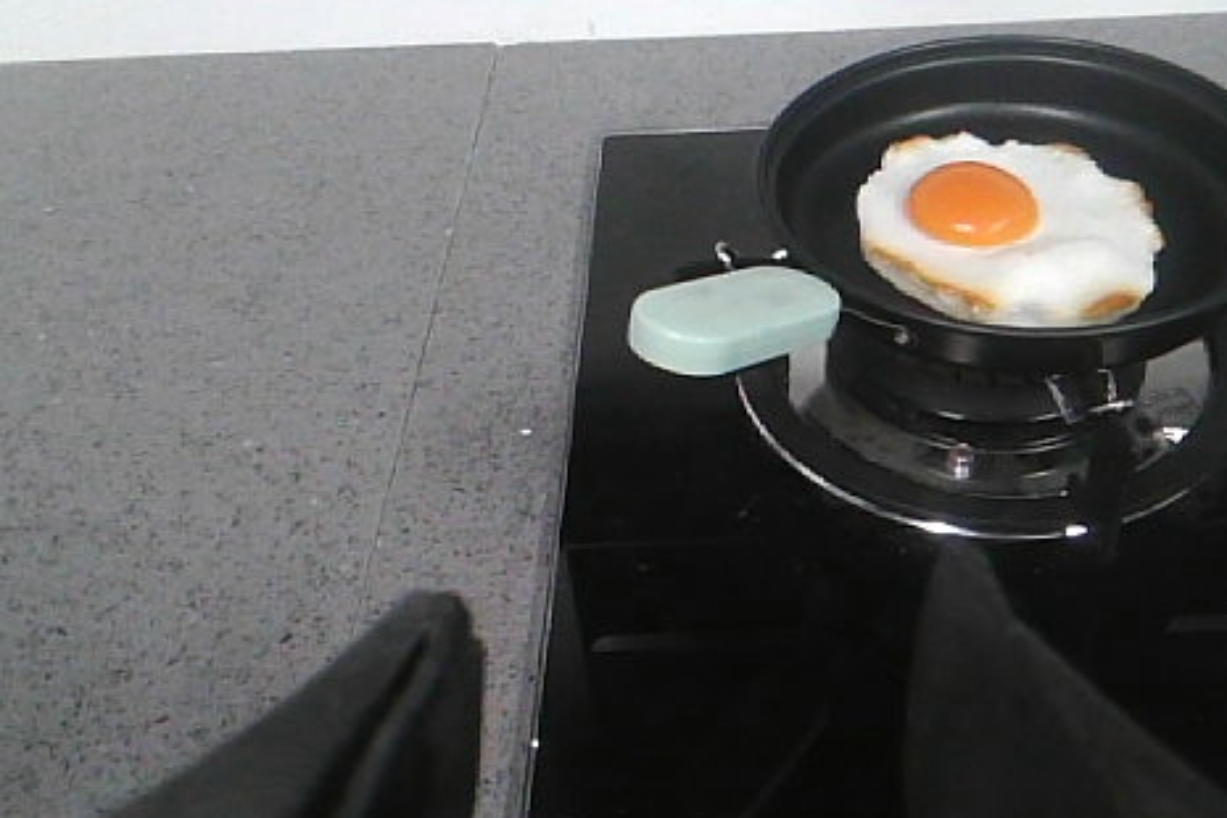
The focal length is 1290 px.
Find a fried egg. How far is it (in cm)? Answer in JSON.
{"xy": [1014, 233], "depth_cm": 39.6}
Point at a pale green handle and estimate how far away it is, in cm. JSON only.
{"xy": [713, 325], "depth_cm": 30.9}
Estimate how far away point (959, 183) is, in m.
0.410
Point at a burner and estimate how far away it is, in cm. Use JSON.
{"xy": [985, 457], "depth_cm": 40.8}
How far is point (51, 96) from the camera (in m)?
0.641
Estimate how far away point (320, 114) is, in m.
0.617
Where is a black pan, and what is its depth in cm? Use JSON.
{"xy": [1220, 175], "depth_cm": 41.4}
